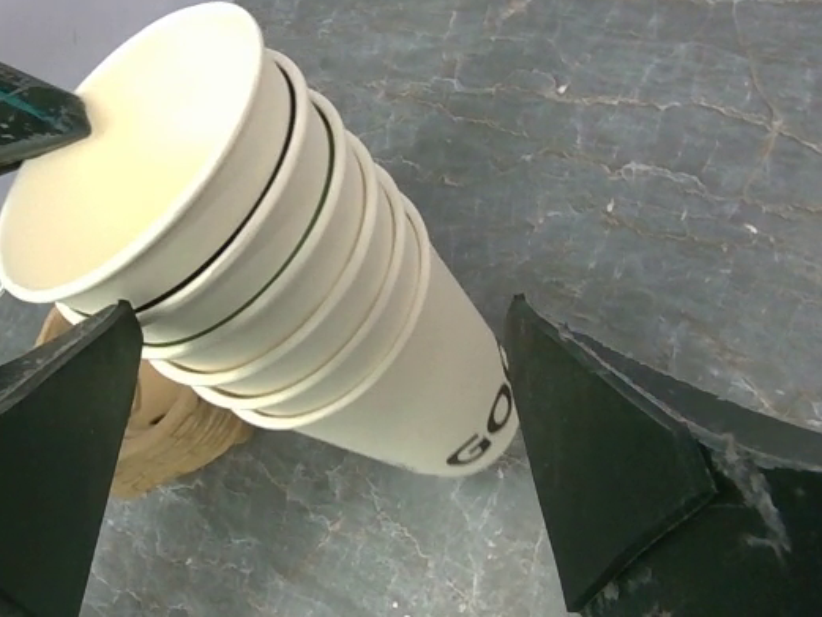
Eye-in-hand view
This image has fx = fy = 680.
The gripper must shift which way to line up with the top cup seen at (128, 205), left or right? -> Left.
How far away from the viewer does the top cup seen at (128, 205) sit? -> About 18.4 cm.
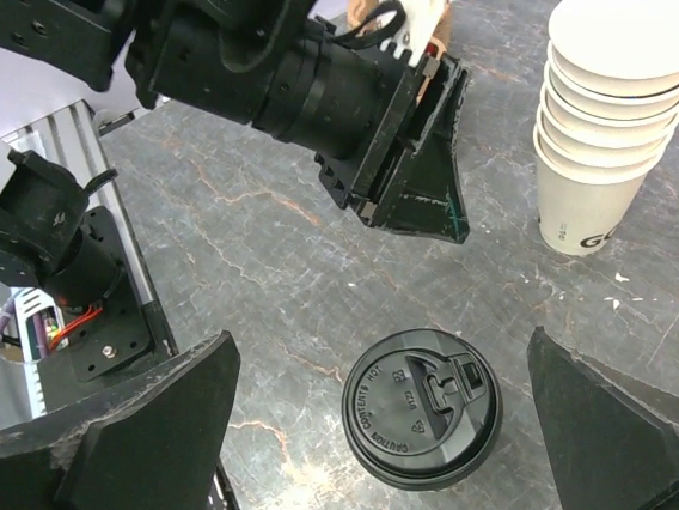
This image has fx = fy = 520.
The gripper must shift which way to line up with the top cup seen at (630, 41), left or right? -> Right.
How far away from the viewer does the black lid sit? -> About 28.2 cm.
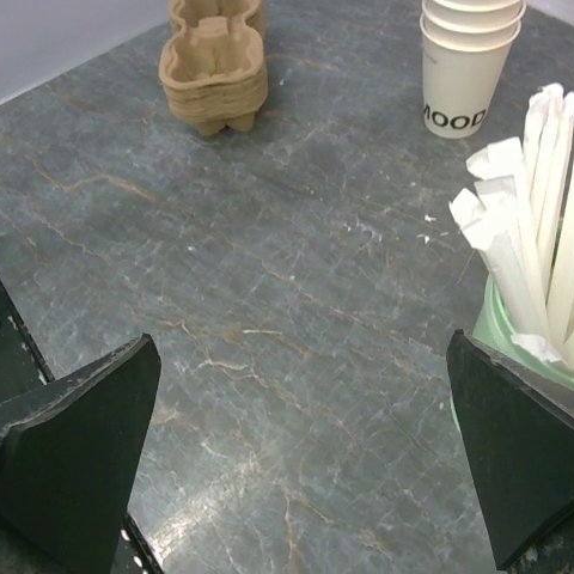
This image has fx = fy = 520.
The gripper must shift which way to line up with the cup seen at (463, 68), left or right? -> Right.
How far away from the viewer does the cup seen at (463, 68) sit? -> About 45.9 cm.
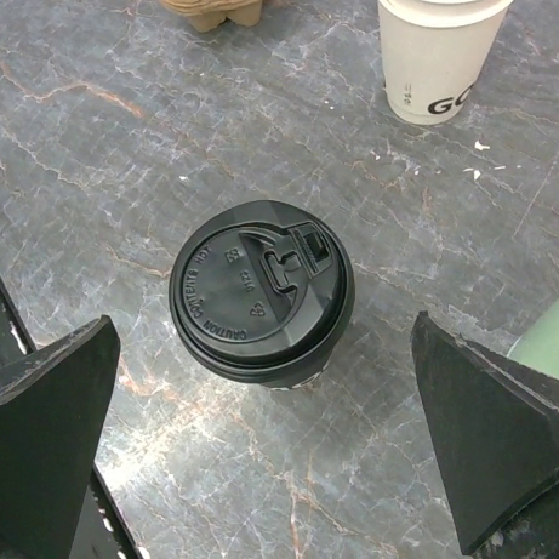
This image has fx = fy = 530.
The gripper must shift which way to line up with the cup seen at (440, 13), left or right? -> Right.
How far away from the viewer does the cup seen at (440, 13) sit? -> About 29.8 cm.
